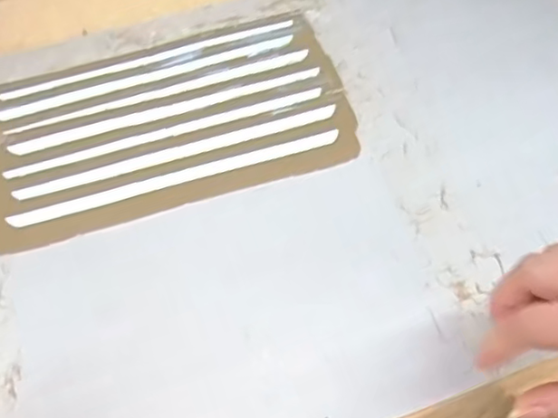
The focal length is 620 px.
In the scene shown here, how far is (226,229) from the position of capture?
0.415 meters

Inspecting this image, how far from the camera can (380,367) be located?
0.367 metres

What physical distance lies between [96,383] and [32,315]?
0.065m

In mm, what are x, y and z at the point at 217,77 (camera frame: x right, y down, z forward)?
(-48, -103, 484)

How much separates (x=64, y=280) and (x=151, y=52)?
0.662 ft

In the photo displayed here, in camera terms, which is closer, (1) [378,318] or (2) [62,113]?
(1) [378,318]

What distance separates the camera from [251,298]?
0.390 m

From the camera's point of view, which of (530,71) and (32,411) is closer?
(32,411)

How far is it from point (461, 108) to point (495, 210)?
9.1 cm

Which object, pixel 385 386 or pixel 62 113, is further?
pixel 62 113

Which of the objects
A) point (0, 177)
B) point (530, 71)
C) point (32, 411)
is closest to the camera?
point (32, 411)

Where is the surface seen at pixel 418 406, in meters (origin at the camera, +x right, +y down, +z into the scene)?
(0.080, 0.113, 0.353)

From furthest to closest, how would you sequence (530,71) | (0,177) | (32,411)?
(530,71) > (0,177) > (32,411)

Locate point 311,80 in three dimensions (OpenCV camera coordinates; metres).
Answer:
(0.025, -0.100, 0.478)

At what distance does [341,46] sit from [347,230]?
167 millimetres

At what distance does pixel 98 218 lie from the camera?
0.423 meters

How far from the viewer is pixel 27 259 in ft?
1.332

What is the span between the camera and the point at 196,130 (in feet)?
1.512

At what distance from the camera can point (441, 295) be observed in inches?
15.38

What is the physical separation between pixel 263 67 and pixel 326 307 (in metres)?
0.204

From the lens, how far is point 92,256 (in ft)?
1.334

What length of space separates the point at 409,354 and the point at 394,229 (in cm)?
8.5

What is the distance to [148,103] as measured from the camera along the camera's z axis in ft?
1.548
